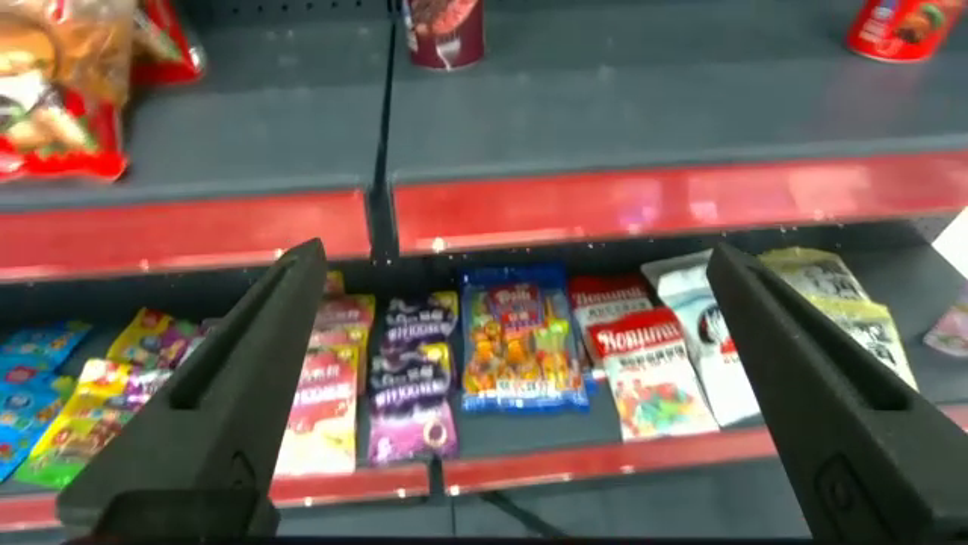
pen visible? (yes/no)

No

